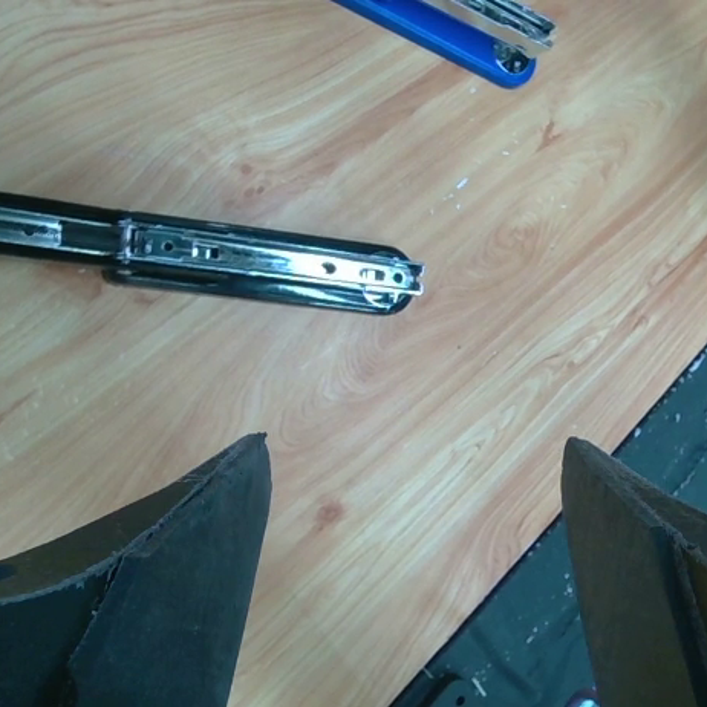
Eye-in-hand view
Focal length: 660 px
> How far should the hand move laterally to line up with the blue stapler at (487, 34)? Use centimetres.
right: 3.8 centimetres
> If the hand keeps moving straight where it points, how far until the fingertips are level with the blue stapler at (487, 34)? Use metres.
0.304 metres
